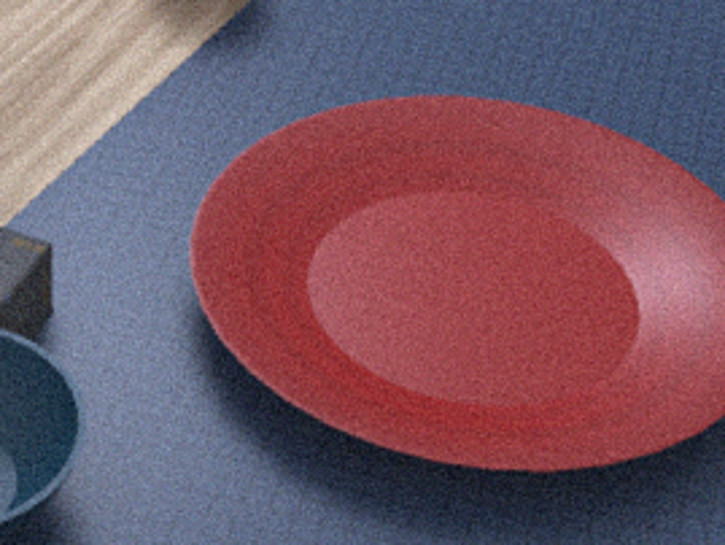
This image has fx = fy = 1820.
**How far from the camera would you say the point at column 532, row 222 is, in centimeters? Format: JSON**
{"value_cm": 82.7}

**The plate near column 483, row 281 is how far from the camera, in centimeters? Format: JSON**
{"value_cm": 79.2}

**Tell me how far into the scene the point at column 370, row 317 sits, measured from the camera. Answer in centimeters. Format: JSON**
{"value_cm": 76.7}

**How far off is the point at column 532, row 222 from the plate near column 483, row 281, in centimeters? Format: JSON**
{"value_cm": 4.9}

